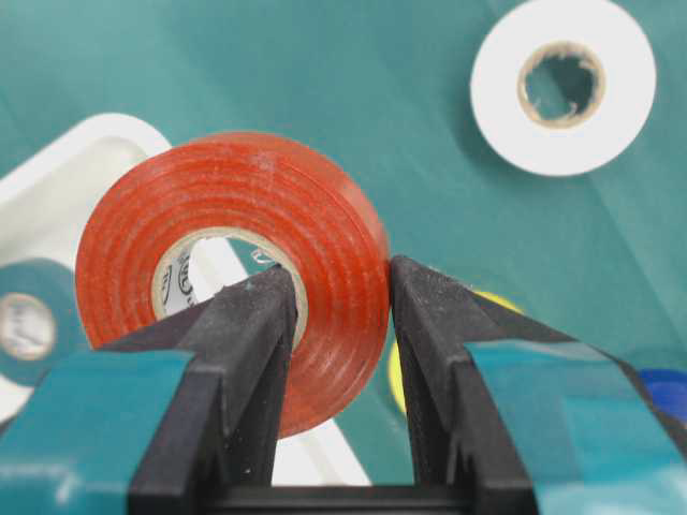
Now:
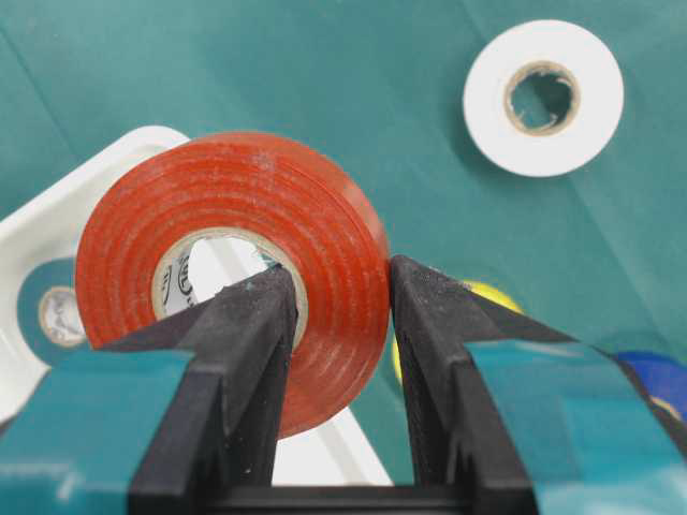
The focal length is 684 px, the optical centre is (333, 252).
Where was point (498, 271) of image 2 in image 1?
[507, 279]
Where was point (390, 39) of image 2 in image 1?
[387, 16]
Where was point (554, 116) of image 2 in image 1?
[573, 105]
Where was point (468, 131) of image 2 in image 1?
[476, 122]
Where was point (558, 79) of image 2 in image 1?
[580, 63]
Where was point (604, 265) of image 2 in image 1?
[626, 273]
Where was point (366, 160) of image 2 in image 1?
[359, 153]
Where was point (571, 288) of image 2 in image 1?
[588, 298]
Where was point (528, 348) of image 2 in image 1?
on the gripper
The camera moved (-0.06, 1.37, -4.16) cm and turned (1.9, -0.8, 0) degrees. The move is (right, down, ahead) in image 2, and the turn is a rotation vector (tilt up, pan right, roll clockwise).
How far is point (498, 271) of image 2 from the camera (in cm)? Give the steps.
In image 1: (507, 279)
Lens distortion: small
Without the rotation = (507, 279) rotated by (-1.9, 0.8, 0) degrees = (518, 302)
Disparity in y = 302 - 271 = 31 px
Pixels from centre = 302 - 252 = 50 px
Depth = (focal length · move down - pixels from centre · move ahead) / disparity = (684 · 1.37 - 50 · (-4.16)) / 31 = (937.08 - (-208)) / 31 = 1145.08 / 31 = 36.9 cm
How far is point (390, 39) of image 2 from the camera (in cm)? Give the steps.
In image 1: (387, 16)
Lens distortion: small
Without the rotation = (387, 16) rotated by (-1.9, 0.8, 0) degrees = (396, 41)
Disparity in x = 396 - 390 = 6 px, too small to triangulate
Depth ≈ 36.9 cm
